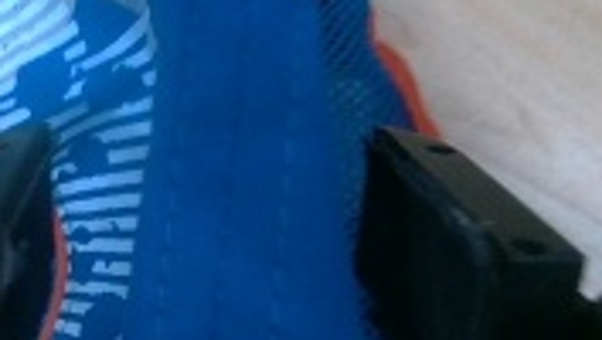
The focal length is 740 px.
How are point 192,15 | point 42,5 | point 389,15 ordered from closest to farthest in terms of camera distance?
1. point 192,15
2. point 42,5
3. point 389,15

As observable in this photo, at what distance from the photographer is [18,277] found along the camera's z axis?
0.247 ft

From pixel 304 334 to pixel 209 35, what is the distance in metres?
0.040

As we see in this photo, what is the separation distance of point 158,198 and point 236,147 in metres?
0.014

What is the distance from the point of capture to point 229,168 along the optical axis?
9.2 centimetres

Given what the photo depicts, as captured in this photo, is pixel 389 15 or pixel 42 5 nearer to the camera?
pixel 42 5

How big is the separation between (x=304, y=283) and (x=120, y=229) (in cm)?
4.9

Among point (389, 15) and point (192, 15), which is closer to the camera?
point (192, 15)

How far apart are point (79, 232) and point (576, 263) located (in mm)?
77

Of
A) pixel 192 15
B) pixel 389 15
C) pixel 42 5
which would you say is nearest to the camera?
pixel 192 15

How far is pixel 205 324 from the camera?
3.30 inches

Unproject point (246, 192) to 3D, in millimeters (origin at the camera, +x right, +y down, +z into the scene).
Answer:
(-7, 3, 91)

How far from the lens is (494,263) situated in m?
0.079

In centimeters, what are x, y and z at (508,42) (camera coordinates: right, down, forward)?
(4.9, -3.1, 19.6)

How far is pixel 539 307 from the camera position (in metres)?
0.079

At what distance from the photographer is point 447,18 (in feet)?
0.639

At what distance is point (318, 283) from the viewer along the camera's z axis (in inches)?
3.48

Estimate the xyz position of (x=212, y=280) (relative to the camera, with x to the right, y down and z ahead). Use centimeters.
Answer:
(-1.0, 1.3, 8.6)

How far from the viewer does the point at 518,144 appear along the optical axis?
0.191 meters

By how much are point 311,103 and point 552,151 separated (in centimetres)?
11.3

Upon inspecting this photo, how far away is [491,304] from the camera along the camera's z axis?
0.258ft

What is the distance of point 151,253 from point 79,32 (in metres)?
0.057
